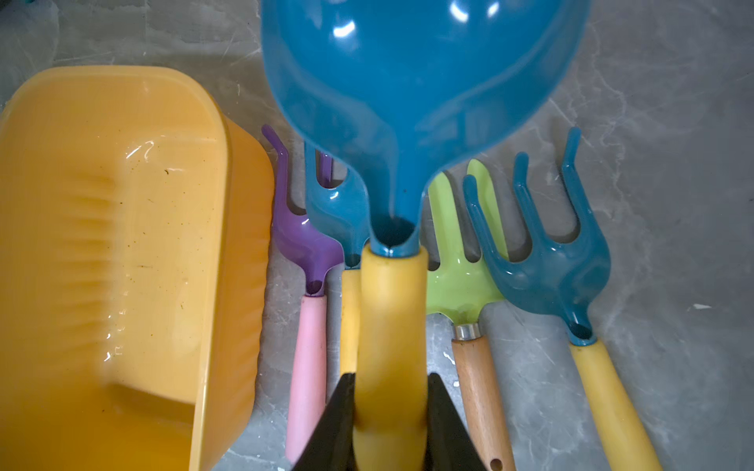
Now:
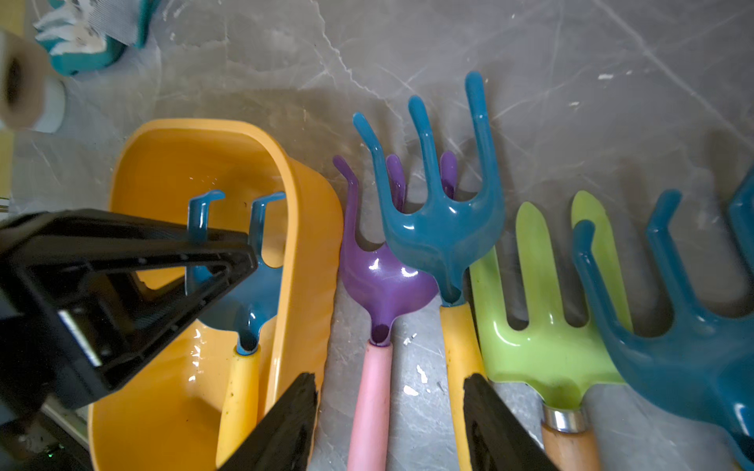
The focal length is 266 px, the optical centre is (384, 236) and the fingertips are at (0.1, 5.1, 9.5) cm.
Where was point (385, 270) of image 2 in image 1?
[317, 231]
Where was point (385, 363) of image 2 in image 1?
[320, 312]
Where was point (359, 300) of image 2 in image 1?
[295, 259]
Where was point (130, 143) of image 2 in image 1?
[19, 95]
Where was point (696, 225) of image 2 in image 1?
[546, 182]
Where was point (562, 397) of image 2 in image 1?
[466, 318]
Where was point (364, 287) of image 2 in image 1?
[298, 247]
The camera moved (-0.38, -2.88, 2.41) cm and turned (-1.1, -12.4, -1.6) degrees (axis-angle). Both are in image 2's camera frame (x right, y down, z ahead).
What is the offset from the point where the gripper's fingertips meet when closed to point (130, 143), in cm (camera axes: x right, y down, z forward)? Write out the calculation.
Match in image 1: (19, 95)
Lens distortion: small, but non-square pixels can throw off triangulation
Depth by eye ≈ 17.4 cm
Right of the camera ≈ -16.7 cm
Down from the camera ≈ -5.7 cm
Offset = (right, down, depth) - fingertips = (-16.7, -5.7, 17.4) - (0.1, 5.1, 9.5) = (-16.8, -10.8, 7.9) cm
Would closing now pinch that exact spot? no
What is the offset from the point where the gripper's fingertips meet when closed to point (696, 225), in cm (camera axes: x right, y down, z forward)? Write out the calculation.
Match in image 1: (546, 182)
Lens distortion: small
Corrected for the turn = (546, 182) rotated by (1.1, 12.4, 1.6) degrees = (642, 173)
Parallax in x = 642 - 696 = -54 px
Pixels from centre = 642 - 384 = 258 px
Depth = (focal length * move right - pixels from centre * move ahead) / parallax = (266 * (-0.38) - 258 * 2.41) / (-54) = (-101.08 - 621.78) / (-54) = -722.86 / (-54) = 13.4 cm
Right of the camera = (x - centre x) * depth / focal length = (696 - 384) * 13.4 / 266 = 15.7 cm
Down from the camera = (y - centre y) * depth / focal length = (225 - 236) * 13.4 / 266 = -0.6 cm
Offset = (right, down, depth) - fingertips = (15.7, -0.6, 13.4) - (0.1, 5.1, 9.5) = (15.6, -5.7, 3.9) cm
Would closing now pinch that exact spot? no
